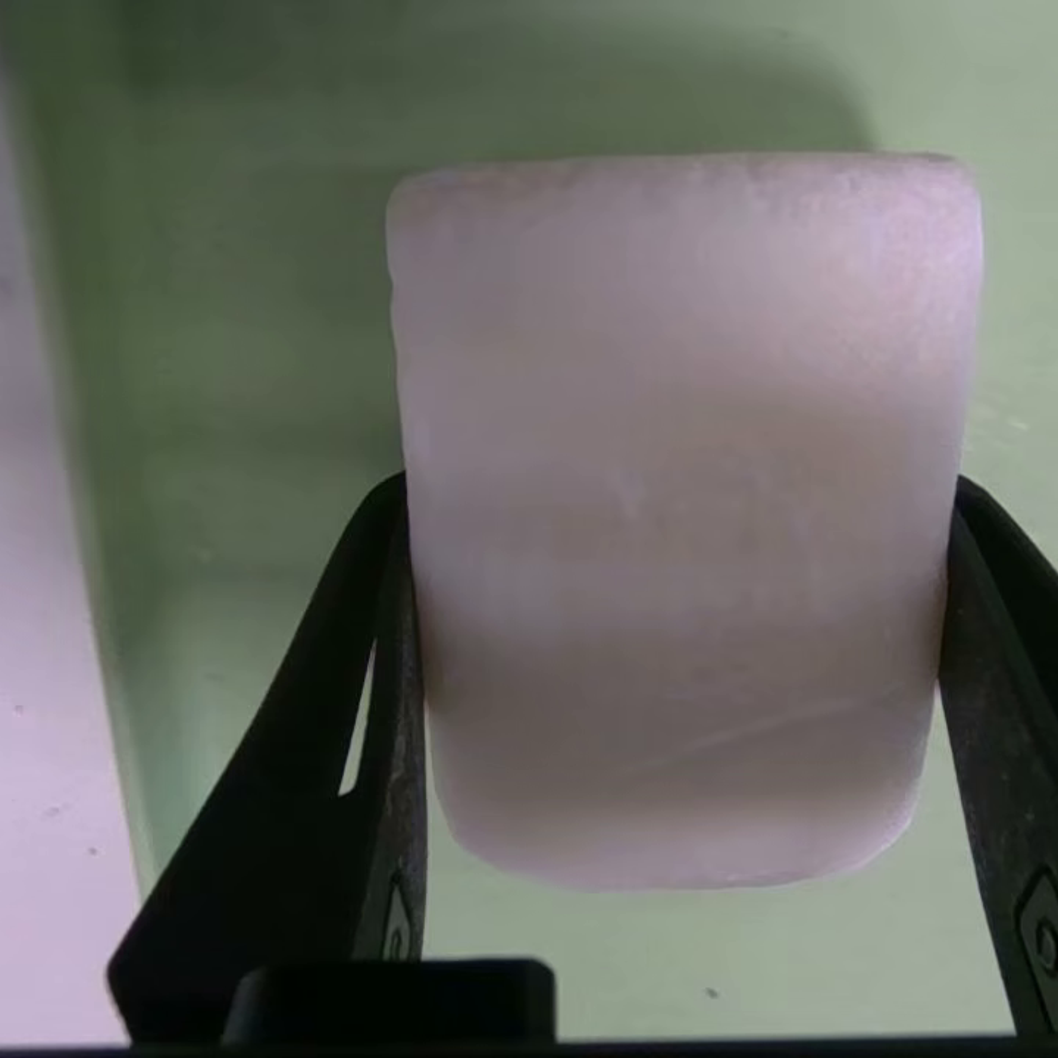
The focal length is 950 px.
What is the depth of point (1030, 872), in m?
0.085
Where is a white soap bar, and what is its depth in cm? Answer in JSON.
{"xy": [688, 321], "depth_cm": 9.6}
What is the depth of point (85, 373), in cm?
12.5
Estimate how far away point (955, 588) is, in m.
0.107
